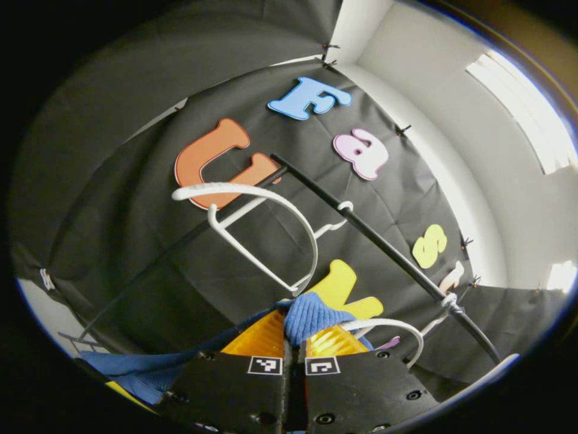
Check which of point 342,354 and point 208,117 is farther from the camera. point 208,117
Check which of point 138,213 and point 396,289 is farther from the camera. point 396,289
Check which of point 238,93 and point 184,293 is farther from the camera. point 238,93
What is the depth value of point 180,261 in millimeters? Digits only. 494
Could you work out the distance between point 238,93 and point 396,289 in millimeters? Digits only. 1024
Work out how far point 342,354 is from point 138,213. Give it in millimeters. Digits only. 656
